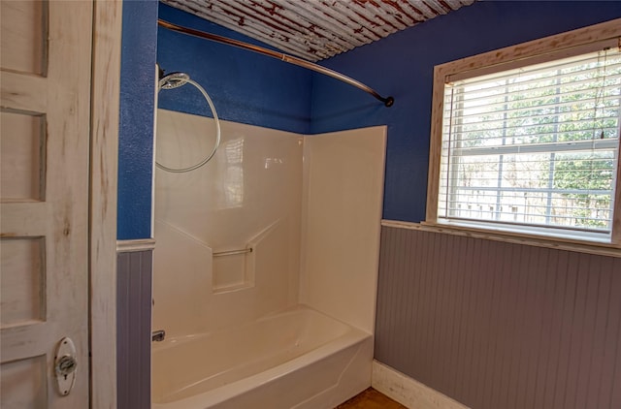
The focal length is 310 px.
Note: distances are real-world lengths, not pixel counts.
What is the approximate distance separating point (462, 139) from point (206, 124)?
161 cm

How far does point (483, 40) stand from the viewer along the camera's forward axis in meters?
1.67

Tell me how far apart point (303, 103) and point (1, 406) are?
7.88 ft

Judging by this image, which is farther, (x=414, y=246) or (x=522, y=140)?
(x=414, y=246)

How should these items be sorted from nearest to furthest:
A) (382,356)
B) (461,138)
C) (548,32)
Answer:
(548,32)
(461,138)
(382,356)

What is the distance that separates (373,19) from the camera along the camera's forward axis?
192cm

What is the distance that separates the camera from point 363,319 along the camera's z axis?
2.24 m

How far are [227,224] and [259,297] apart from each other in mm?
650

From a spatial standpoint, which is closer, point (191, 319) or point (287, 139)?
point (191, 319)

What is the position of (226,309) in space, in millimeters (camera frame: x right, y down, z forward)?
(-612, 767, 2268)

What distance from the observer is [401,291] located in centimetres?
203

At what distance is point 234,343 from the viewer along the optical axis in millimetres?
2248

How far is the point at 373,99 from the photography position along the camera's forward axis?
2.18 metres

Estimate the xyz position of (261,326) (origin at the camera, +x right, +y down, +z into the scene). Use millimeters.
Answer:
(-377, 938, 2396)

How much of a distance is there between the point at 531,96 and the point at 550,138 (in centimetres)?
23

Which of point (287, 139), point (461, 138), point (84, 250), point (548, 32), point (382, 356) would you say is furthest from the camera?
point (287, 139)

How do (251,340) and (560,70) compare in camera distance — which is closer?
(560,70)

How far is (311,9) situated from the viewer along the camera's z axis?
1842mm

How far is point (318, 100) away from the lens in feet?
8.57

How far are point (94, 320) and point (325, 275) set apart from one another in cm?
177

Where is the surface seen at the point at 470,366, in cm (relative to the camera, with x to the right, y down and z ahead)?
(89, 90, 173)

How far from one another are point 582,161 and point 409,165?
836 mm

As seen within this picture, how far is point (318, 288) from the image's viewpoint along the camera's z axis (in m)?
2.57
